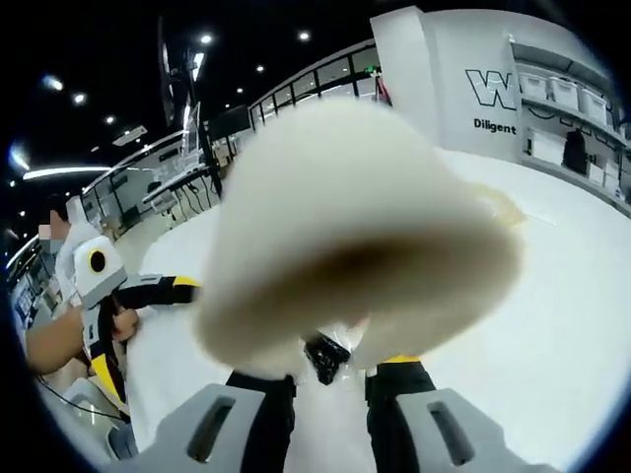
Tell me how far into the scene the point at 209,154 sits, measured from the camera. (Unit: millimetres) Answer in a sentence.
The point at 209,154 has a depth from the camera of 725 mm.

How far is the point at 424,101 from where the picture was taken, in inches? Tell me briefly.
The point at 424,101 is at a depth of 67.7 in.

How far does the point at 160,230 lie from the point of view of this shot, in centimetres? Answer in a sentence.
The point at 160,230 appears at a camera distance of 287.3 cm.

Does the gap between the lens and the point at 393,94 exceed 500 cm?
no

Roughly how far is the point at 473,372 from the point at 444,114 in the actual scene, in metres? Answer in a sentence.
The actual distance between the point at 473,372 and the point at 444,114 is close to 2.588 m.

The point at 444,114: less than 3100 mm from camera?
yes

